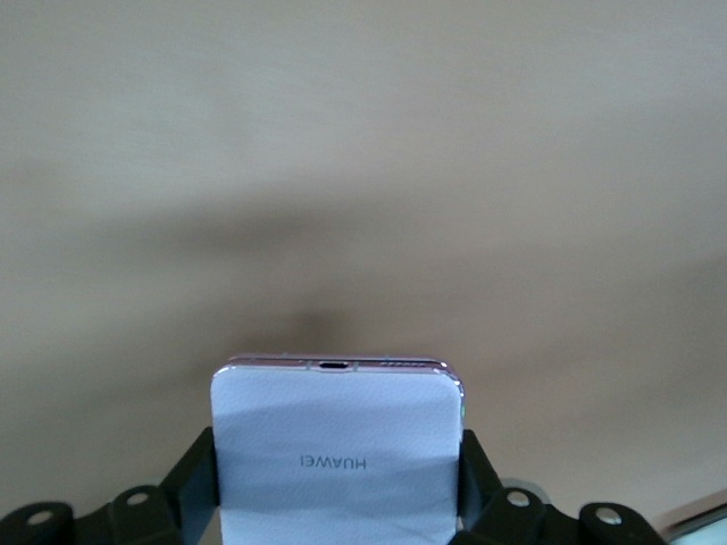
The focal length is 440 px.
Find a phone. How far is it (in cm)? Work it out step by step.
Pixel: (336, 447)
Edge pixels: (216, 449), (459, 449)
Size in the image = 459 - 216 = 243 px
True size ≈ 7.3 cm
Distance from the camera = focal length · true size / size in the image = 440 · 7.3 / 243 = 13.2 cm
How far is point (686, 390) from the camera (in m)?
0.346
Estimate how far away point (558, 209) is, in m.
0.280
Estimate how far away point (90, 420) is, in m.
0.238
